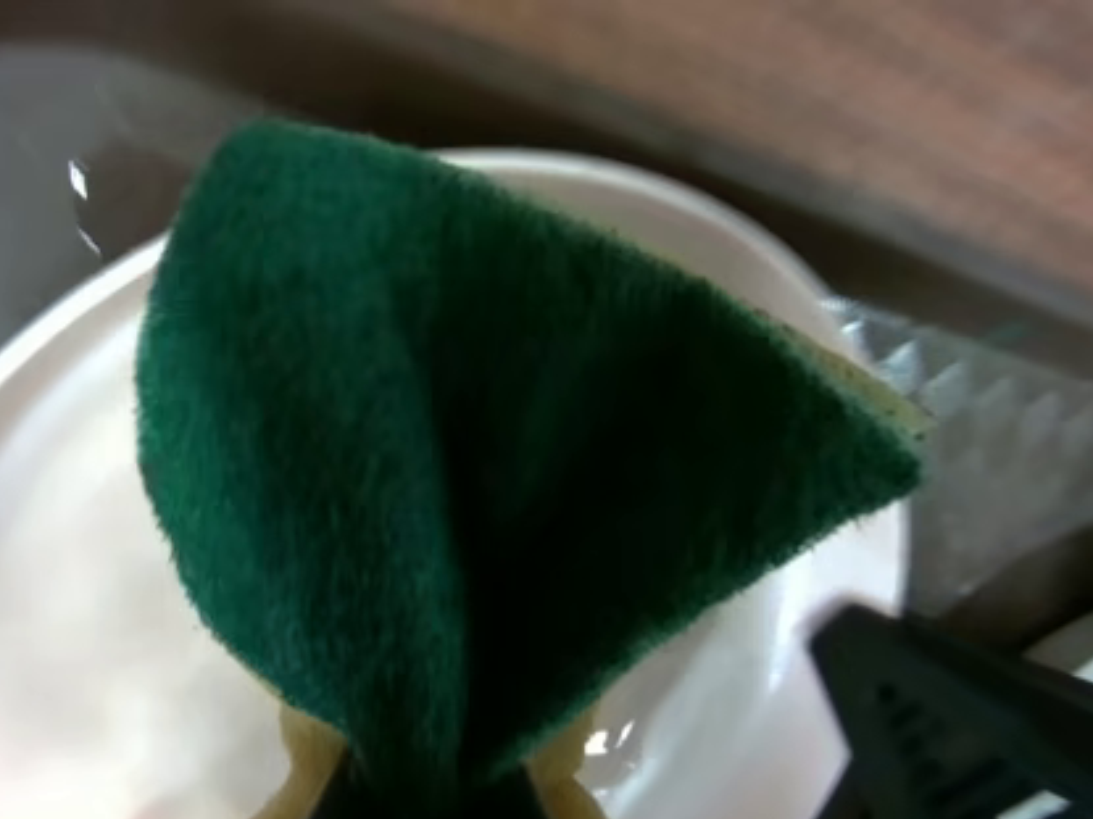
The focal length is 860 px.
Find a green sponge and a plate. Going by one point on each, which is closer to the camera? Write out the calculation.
Green sponge: at (499, 446), depth: about 7.8 cm
Plate: at (30, 738), depth: about 13.4 cm
Compare the depths: 7.8 < 13.4
Answer: green sponge
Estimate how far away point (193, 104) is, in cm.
11.0
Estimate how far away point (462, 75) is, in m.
0.120
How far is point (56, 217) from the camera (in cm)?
10.9
